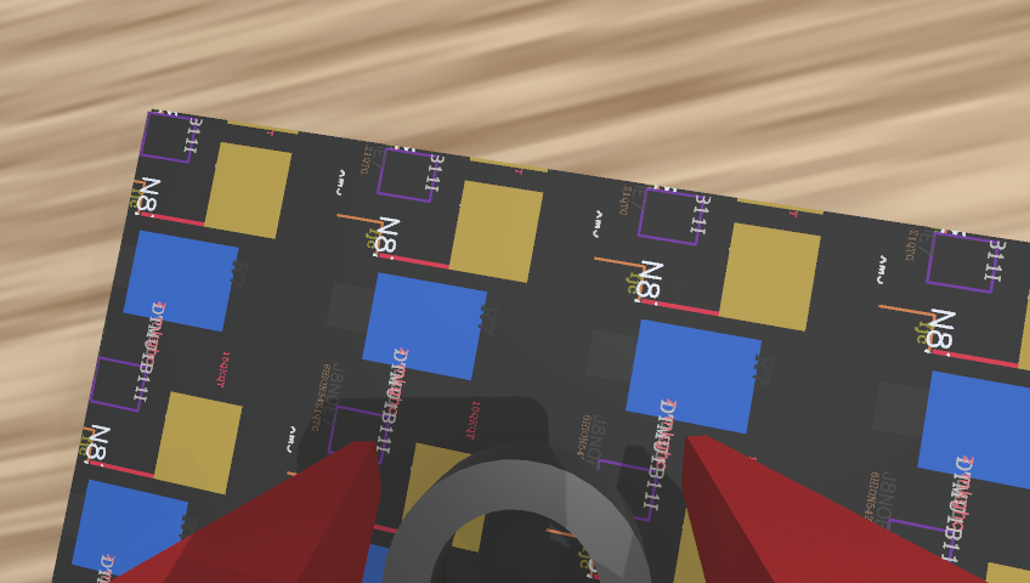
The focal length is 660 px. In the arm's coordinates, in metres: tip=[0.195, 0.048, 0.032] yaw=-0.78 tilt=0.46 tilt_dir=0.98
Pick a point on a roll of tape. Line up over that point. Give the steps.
Roll of tape: at (519, 487)
Where the gripper would land: (544, 430)
Error right in the image ≈ -0.004 m
Error up in the image ≈ -0.008 m
Image right, in the arm's axes = (cos(yaw), sin(yaw)) = (cos(-0.78), sin(-0.78)) = (0.711, -0.703)
Image up, in the arm's axes = (-sin(yaw), cos(yaw)) = (0.703, 0.711)
Move = error right · image right + error up · image up = -0.004 · (0.711, -0.703) + (-0.008) · (0.703, 0.711) = (-0.008, -0.003) m
Target = tip + move = (0.195, 0.048) + (-0.008, -0.003) = (0.187, 0.045) m
Length of the move = √((-0.008)² + (-0.003)²) = 0.009 m
Lined up before moving (within 0.02 m)? 0.009 < 0.02, so yes
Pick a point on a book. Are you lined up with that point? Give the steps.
Book: at (541, 341)
Where the gripper would land: (544, 430)
Error right in the image ≈ -0.001 m
Error up in the image ≈ 0.019 m
Image right, in the arm's axes = (cos(yaw), sin(yaw)) = (cos(-0.78), sin(-0.78)) = (0.711, -0.703)
Image up, in the arm's axes = (-sin(yaw), cos(yaw)) = (0.703, 0.711)
Move = error right · image right + error up · image up = -0.001 · (0.711, -0.703) + 0.019 · (0.703, 0.711) = (0.013, 0.014) m
Target = tip + move = (0.195, 0.048) + (0.013, 0.014) = (0.208, 0.062) m
Length of the move = √(0.013² + 0.014²) = 0.019 m
Lined up (within 0.02 m)? 0.019 < 0.02, so yes
